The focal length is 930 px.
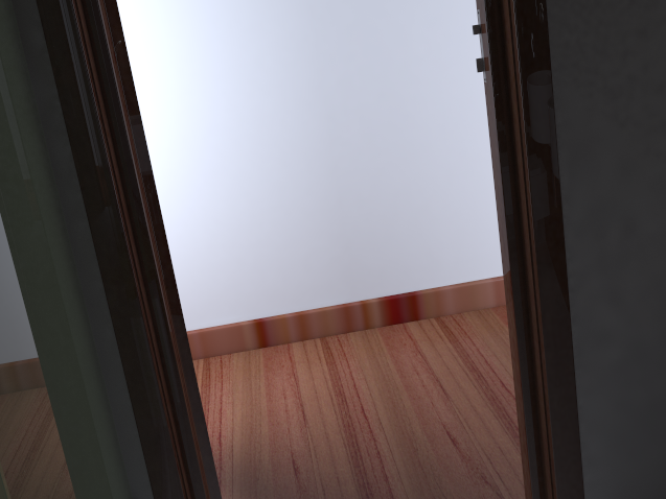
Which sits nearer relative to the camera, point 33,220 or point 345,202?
point 33,220

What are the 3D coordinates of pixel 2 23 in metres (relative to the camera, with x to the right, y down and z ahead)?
(-0.52, -0.35, 1.48)

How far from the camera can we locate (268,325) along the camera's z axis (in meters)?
3.39

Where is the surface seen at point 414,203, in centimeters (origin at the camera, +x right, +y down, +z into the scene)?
(29, -17, 336)

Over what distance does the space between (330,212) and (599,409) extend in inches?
64.3

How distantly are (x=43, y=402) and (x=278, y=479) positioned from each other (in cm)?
122

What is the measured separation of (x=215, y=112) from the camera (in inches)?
126

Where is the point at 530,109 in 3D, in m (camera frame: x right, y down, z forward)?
(0.36, -0.26, 1.70)

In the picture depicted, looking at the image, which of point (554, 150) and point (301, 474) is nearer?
point (554, 150)

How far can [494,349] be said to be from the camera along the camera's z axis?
121 inches

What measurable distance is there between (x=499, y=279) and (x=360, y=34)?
102 cm

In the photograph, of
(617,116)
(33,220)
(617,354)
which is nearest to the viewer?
(33,220)

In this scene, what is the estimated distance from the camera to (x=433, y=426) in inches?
102

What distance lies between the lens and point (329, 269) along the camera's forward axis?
133 inches

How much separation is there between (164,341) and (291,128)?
1.57 metres

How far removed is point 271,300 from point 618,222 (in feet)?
5.94

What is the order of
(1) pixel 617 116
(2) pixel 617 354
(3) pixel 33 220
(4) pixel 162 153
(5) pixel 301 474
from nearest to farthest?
(3) pixel 33 220 < (1) pixel 617 116 < (2) pixel 617 354 < (5) pixel 301 474 < (4) pixel 162 153

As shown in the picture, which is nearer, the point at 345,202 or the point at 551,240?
the point at 551,240

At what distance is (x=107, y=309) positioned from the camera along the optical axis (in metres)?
1.71

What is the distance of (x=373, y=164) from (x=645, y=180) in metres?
1.63

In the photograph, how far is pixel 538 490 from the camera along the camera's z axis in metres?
1.98

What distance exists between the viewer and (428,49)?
323cm

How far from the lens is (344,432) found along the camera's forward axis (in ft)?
8.65
